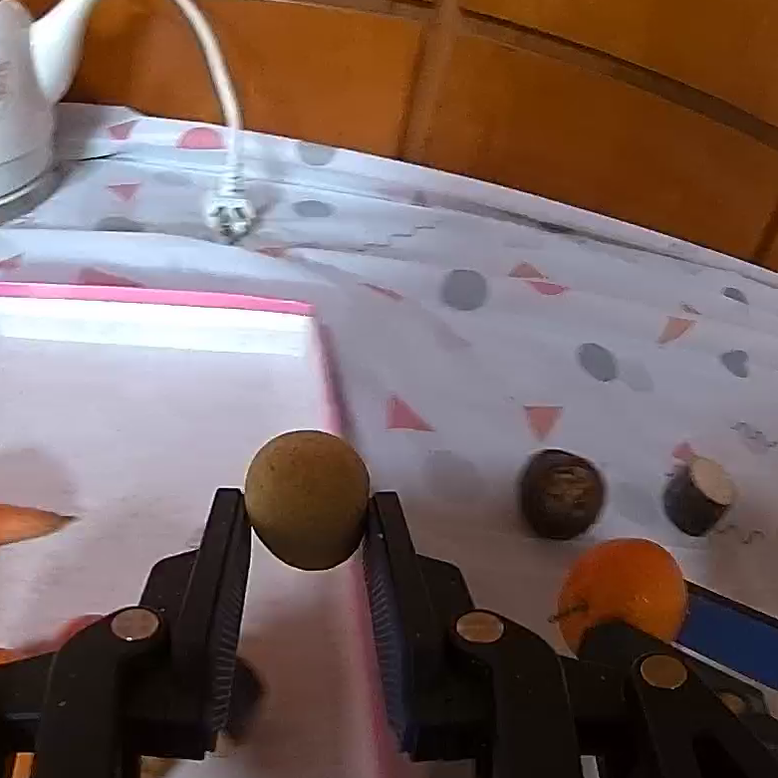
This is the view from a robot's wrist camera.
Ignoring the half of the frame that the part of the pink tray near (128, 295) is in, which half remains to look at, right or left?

Right.

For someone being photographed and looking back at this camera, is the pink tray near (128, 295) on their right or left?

Right.

